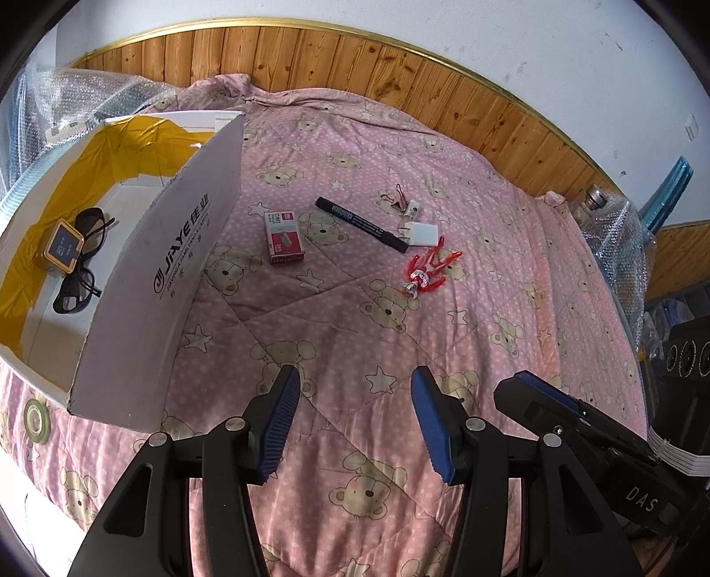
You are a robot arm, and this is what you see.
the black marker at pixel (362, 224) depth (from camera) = 34.0 cm
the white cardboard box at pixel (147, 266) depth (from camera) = 13.9 cm
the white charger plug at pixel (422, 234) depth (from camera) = 34.5 cm
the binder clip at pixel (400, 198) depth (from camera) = 40.7 cm
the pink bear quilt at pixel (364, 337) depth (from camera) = 26.7 cm
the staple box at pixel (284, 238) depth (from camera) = 28.6 cm
